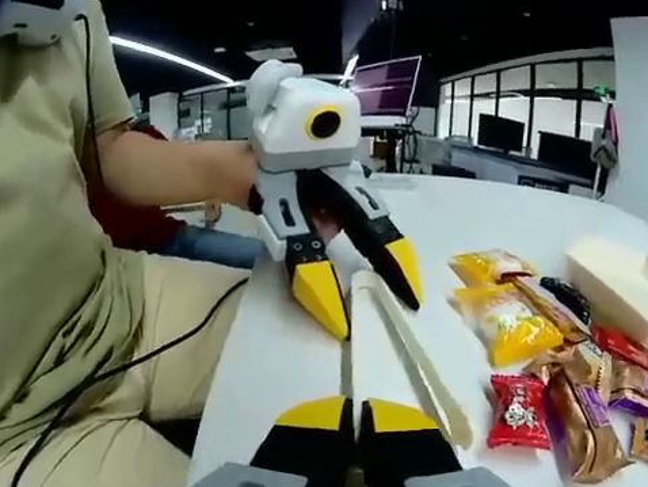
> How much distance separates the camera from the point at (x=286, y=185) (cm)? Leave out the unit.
20
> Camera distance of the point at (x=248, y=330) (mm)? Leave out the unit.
166
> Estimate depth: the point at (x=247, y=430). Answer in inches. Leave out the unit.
4
